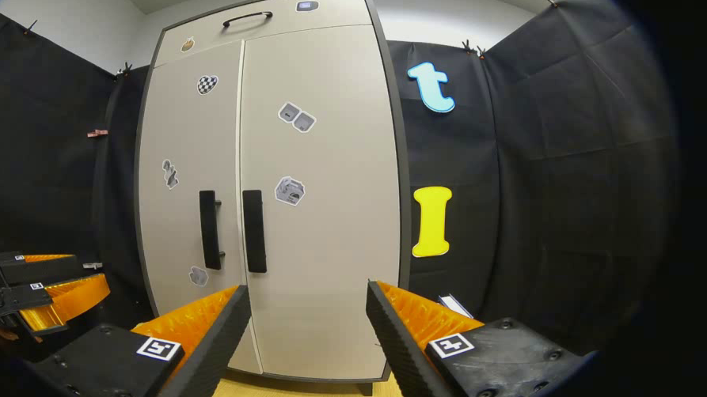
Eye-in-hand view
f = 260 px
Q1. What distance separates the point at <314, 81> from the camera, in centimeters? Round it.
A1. 38

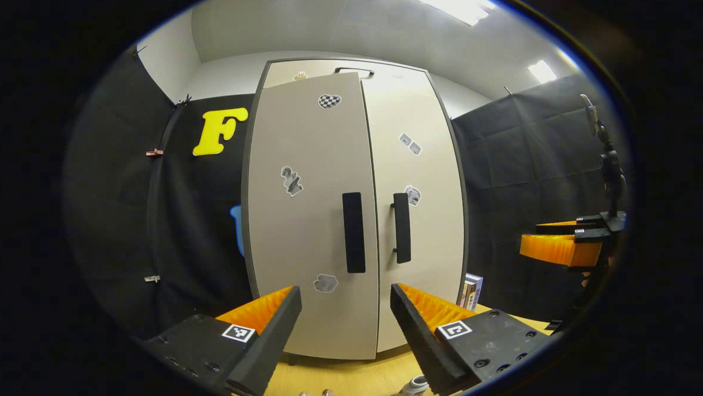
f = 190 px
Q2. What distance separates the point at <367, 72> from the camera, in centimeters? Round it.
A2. 45

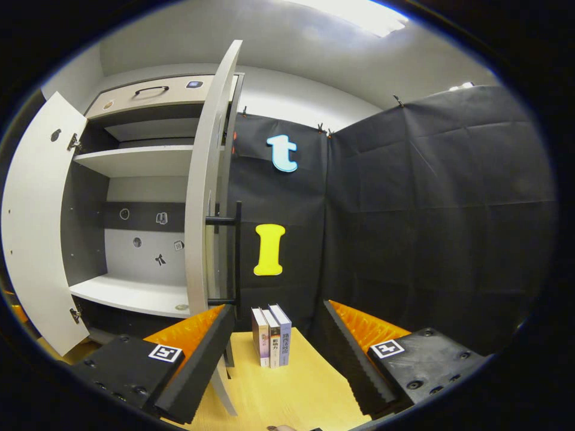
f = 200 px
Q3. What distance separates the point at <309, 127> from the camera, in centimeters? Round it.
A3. 123

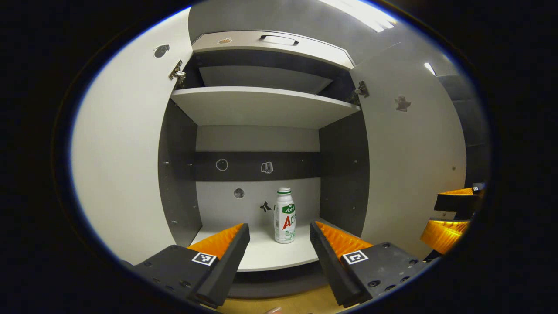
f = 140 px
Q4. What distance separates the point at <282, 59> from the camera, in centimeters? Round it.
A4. 32

